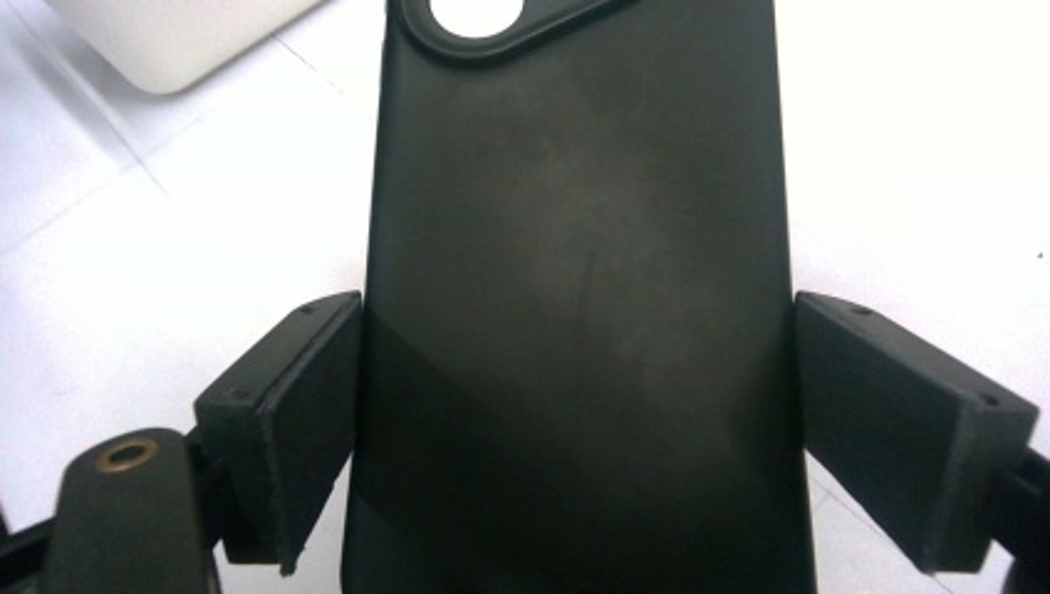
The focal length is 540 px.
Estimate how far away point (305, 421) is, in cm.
6.5
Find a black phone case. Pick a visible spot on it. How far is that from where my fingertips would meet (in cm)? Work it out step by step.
Where the fingertips would meet: at (566, 327), depth ≈ 11.2 cm
Black phone case: at (578, 459), depth ≈ 7.7 cm
Ahead = object depth − fingertip depth = 7.7 − 11.2 = -3.5 cm
Right of the fingertips ≈ -0.1 cm
Down from the fingertips ≈ 1.7 cm
Straight-line distance = √(ahead² + right² + down²) = √((-3.5)² + (-0.1)² + 1.7²) = 3.9 cm
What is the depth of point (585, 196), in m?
0.083
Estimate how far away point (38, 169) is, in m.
0.262
